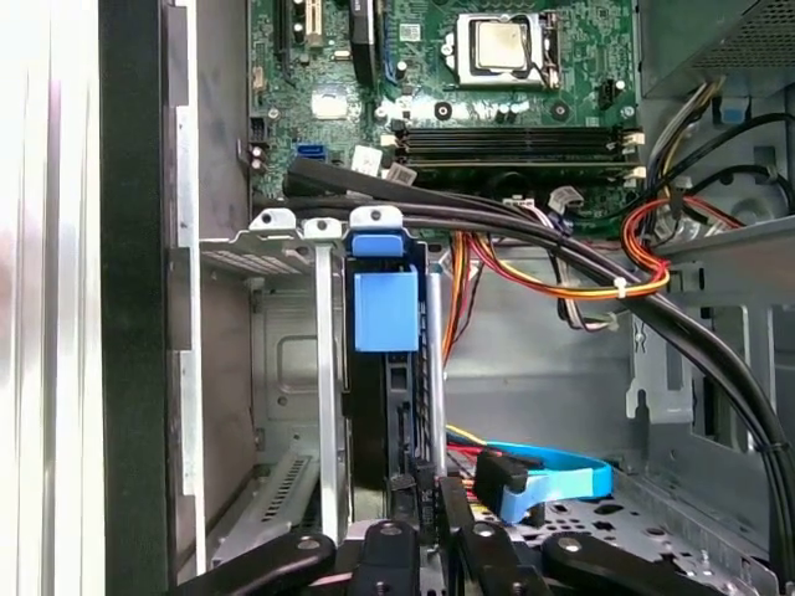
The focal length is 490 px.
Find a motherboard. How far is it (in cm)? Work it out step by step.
Pixel: (498, 99)
Endpoints: (250, 109), (635, 109)
Size in pixels = 635 - 250 = 385 px
True size ~ 24.3 cm
Depth = focal length * true size / size in pixels = 490 * 24.3 / 385 = 30.9 cm
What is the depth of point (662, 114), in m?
0.32
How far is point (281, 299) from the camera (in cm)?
31.5
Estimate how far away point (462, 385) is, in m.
0.32
